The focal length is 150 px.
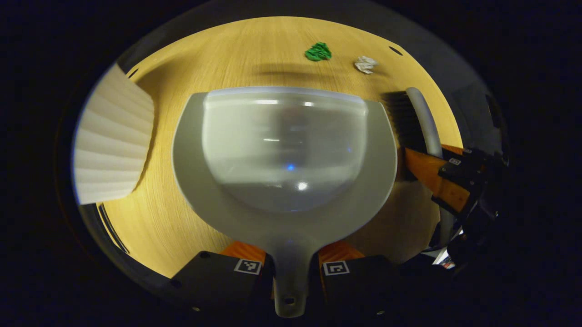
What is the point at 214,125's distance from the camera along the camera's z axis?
0.496 ft
